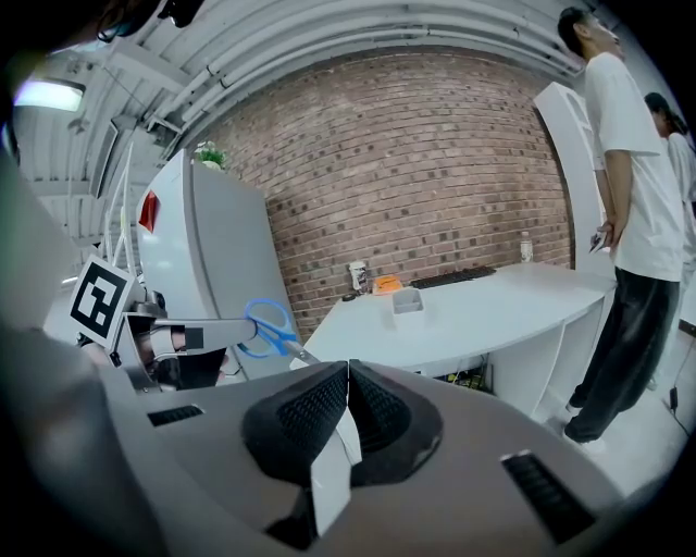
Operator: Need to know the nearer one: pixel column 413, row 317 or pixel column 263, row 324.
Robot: pixel column 263, row 324
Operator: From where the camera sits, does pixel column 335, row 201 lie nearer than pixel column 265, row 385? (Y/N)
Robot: N.
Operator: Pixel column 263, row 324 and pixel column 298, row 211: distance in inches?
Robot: 35.1
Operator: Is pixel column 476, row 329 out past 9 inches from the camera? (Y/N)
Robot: Y.
